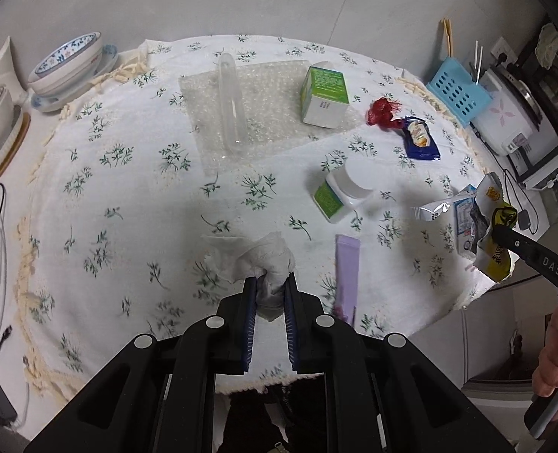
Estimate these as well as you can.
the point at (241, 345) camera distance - 3 inches
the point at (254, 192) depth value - 9 inches
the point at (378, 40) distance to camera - 15 inches
